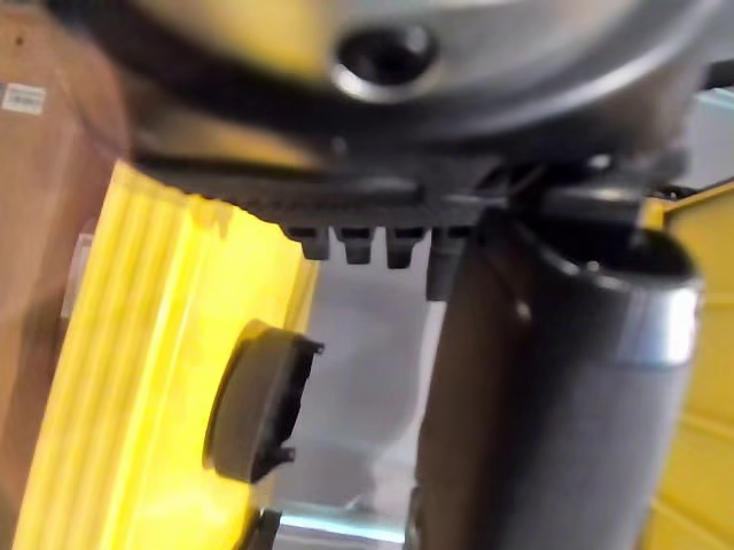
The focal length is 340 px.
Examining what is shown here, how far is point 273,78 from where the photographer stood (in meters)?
0.041

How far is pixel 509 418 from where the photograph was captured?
4.8 centimetres

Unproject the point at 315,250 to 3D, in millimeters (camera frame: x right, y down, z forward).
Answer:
(-23, -16, 118)

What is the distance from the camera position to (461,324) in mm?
61

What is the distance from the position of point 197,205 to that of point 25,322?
298mm

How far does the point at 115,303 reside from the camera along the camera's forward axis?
0.159 meters

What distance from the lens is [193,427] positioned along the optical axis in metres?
0.233

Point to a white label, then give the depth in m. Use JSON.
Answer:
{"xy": [23, 96], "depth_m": 0.315}

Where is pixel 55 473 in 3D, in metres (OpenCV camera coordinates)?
(-0.154, 0.084, 0.160)

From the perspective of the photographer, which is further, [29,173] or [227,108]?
[29,173]

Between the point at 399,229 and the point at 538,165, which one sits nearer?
the point at 538,165

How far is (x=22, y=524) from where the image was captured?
160 mm

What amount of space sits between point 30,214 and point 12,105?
0.106m

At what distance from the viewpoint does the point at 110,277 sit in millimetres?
158

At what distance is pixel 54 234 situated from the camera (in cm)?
32.9

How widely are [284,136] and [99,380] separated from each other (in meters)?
0.176

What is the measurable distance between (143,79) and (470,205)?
49mm

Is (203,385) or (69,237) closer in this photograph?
(203,385)
